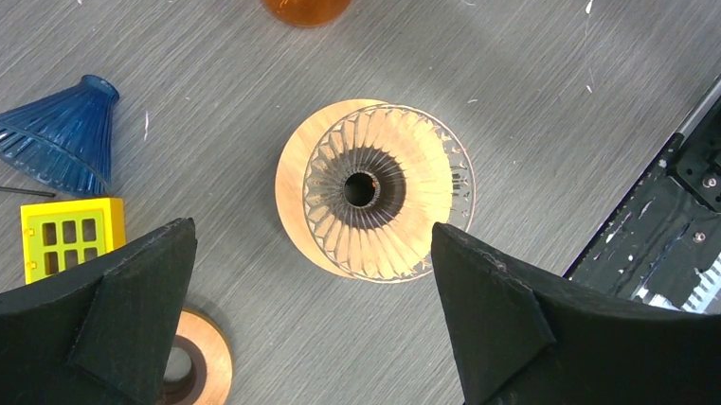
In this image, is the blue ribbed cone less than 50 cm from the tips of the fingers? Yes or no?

yes

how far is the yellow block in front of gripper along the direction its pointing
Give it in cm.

approx. 8.7 cm

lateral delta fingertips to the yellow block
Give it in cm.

18.4 cm to the left

